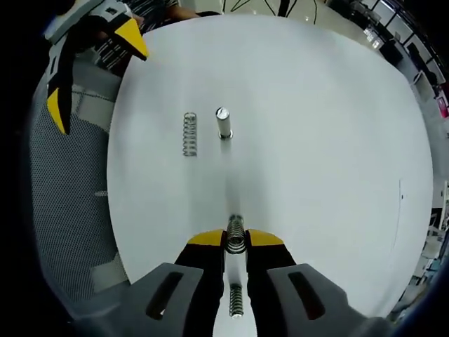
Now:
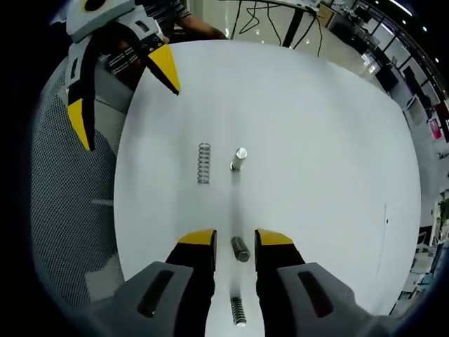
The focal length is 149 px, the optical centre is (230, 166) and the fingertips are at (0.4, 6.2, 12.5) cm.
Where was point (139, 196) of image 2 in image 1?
[130, 180]
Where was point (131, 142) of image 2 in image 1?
[120, 126]
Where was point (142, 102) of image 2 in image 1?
[129, 86]
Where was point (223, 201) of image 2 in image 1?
[214, 173]
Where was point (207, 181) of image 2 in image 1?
[194, 152]
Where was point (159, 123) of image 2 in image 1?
[146, 102]
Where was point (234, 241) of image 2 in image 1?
[229, 219]
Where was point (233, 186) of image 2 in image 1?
[223, 156]
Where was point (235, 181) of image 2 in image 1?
[225, 150]
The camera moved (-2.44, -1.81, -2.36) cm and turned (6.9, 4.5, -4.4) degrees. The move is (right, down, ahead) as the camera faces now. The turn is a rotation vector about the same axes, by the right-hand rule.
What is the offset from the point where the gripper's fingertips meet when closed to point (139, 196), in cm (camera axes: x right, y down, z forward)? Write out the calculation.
Match in image 1: (130, 180)
Lens distortion: too large to triangulate
Depth ≈ 18.3 cm
Right of the camera ≈ -13.1 cm
Down from the camera ≈ 4.3 cm
From the fingertips = (right, down, depth) − fingertips = (-13.1, 4.3, 18.3) − (0.4, 6.2, 12.5) = (-13.5, -1.9, 5.8) cm
Is that point where the fingertips would close? no
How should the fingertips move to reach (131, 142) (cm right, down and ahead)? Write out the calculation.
Match in image 1: (120, 126)
Lens distortion: too large to triangulate
Depth ≈ 20.1 cm
Right of the camera ≈ -16.1 cm
Down from the camera ≈ -3.9 cm
From the fingertips = (right, down, depth) − fingertips = (-16.1, -3.9, 20.1) − (0.4, 6.2, 12.5) = (-16.5, -10.1, 7.6) cm
Is that point where the fingertips would close? no
